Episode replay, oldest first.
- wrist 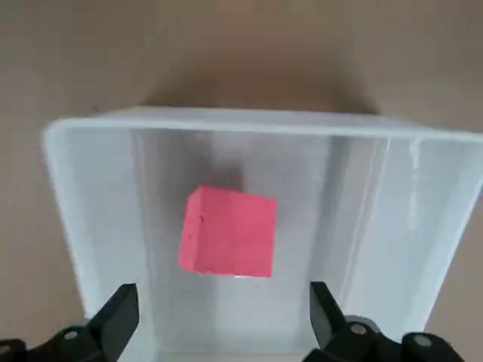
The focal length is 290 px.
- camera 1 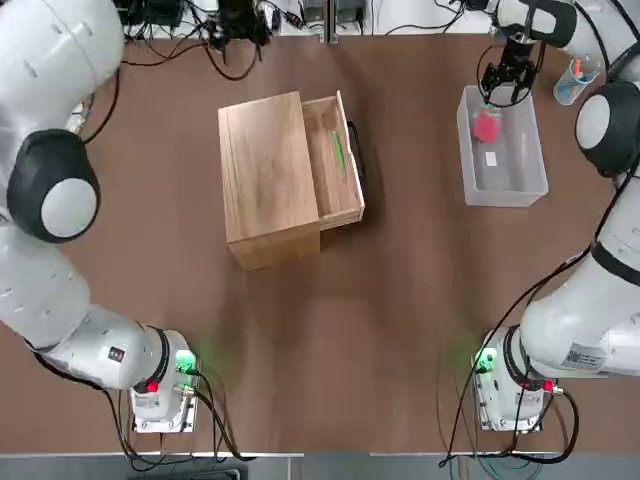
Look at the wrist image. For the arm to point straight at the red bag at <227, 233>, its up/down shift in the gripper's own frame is 0.8 cm up.
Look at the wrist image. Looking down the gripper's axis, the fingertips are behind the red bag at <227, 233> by 6.8 cm.
